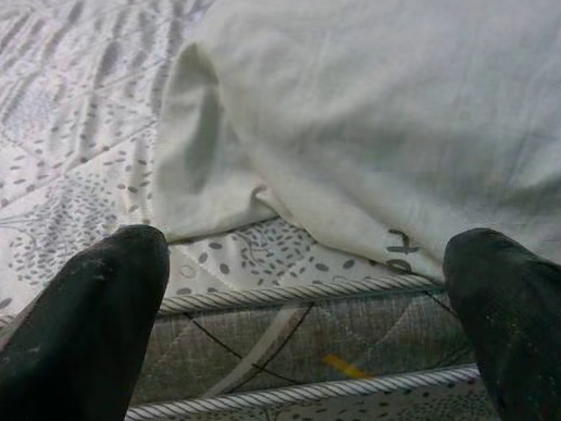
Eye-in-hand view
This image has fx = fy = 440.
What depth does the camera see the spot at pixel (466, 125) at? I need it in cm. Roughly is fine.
22 centimetres
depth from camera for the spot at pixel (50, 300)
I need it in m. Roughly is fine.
0.07 metres
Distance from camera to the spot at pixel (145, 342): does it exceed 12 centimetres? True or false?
false
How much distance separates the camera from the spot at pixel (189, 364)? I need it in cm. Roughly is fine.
26 centimetres
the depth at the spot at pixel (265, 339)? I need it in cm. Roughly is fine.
26 centimetres
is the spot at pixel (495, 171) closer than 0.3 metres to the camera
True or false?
true
